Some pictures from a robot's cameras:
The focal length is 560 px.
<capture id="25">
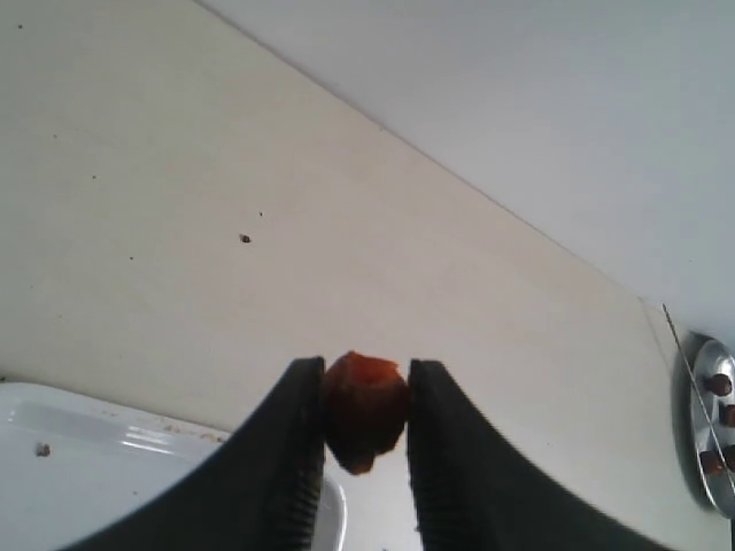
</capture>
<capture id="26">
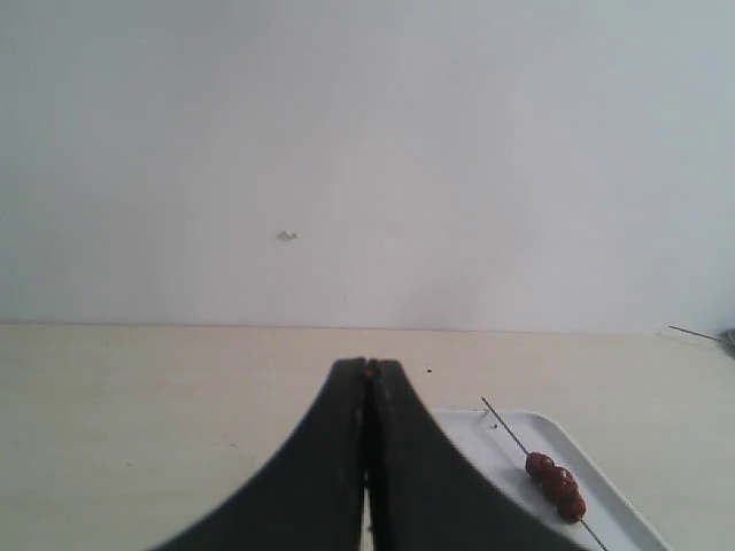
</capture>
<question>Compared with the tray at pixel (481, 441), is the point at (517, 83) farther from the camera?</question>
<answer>yes</answer>
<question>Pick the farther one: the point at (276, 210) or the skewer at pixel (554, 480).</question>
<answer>I'd go with the point at (276, 210).</answer>
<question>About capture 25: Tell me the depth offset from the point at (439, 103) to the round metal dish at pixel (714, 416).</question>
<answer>33.9 centimetres farther.</answer>
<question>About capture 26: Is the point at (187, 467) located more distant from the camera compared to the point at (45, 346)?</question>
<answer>no</answer>
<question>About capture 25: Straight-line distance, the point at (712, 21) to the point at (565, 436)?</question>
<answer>approx 33.6 centimetres</answer>
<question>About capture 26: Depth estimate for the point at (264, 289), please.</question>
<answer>The camera is 71.1 centimetres from the point at (264, 289).</answer>
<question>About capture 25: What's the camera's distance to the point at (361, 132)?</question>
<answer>36.6 centimetres, roughly.</answer>
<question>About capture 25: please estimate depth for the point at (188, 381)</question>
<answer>Depth: 26.1 centimetres.</answer>
